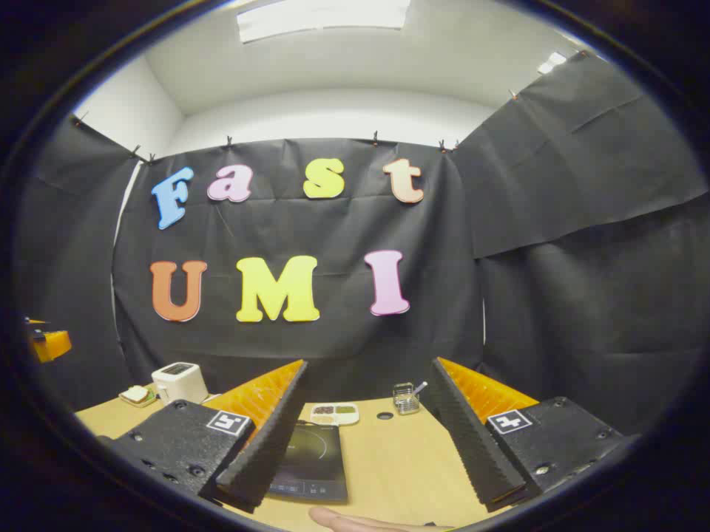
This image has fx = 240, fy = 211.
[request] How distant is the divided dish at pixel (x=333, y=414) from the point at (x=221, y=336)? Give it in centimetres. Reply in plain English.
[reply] distance from the point at (x=221, y=336) to the divided dish at pixel (x=333, y=414) is roughly 58.8 centimetres
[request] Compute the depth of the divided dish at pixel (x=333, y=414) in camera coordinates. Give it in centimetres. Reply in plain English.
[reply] The camera's distance to the divided dish at pixel (x=333, y=414) comes out to 64.7 centimetres.
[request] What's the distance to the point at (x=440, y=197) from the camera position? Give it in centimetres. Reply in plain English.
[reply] The point at (x=440, y=197) sits 109.7 centimetres from the camera.
